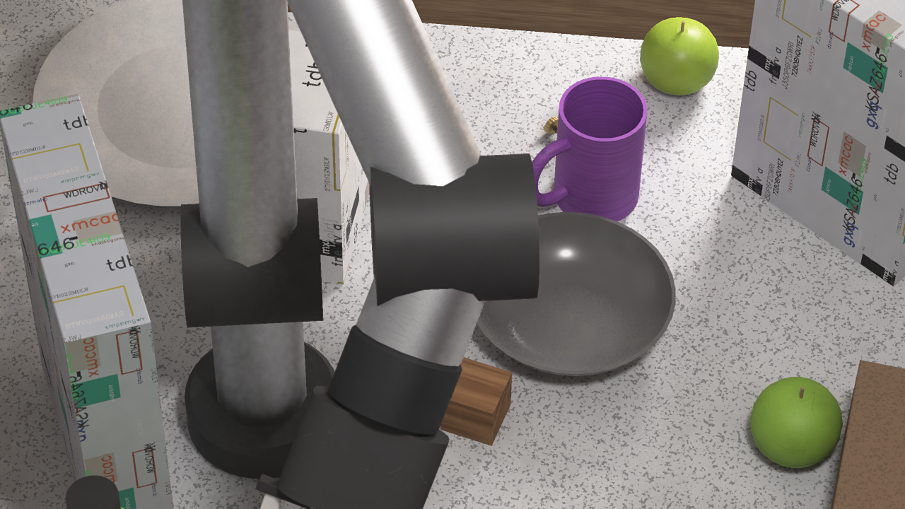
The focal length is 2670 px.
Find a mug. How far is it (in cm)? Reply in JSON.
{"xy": [597, 149], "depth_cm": 197.6}
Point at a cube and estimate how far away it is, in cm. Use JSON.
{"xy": [479, 402], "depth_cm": 188.4}
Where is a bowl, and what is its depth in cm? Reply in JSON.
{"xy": [586, 299], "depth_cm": 198.9}
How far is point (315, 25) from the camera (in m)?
1.49
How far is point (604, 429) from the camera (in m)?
1.92
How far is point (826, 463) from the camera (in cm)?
190.2
